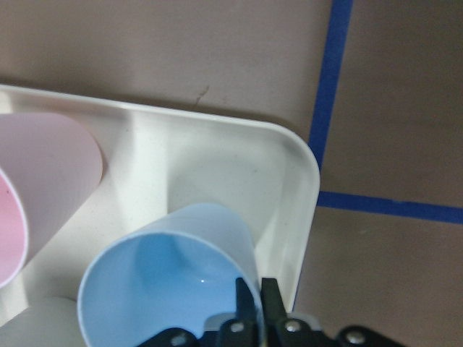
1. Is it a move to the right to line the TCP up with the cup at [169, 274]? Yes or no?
no
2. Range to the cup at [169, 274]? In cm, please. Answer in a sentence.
I'd estimate 20.2 cm.
